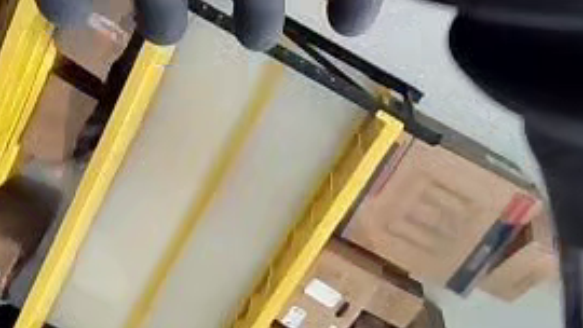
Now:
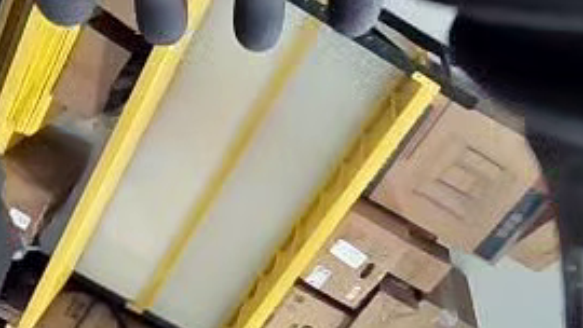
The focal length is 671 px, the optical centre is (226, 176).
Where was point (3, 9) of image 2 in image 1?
out of view
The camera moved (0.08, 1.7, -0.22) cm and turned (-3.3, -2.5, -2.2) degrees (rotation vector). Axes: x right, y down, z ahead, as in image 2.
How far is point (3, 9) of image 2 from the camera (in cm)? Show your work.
Same point in image 1: out of view, so can't triangulate
Depth by eye: about 215.3 cm
